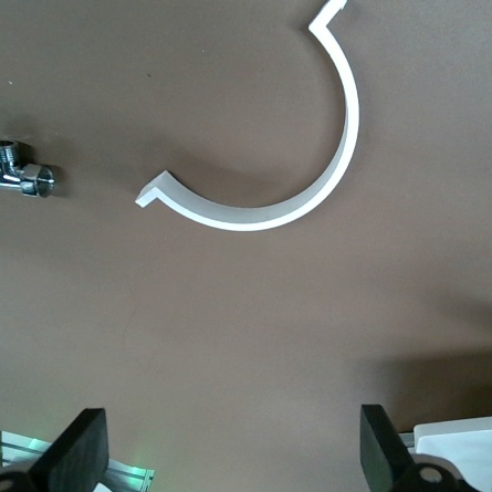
Measured from the fingertips, the metal tee fitting at (11, 173) is twenty-seven centimetres away.
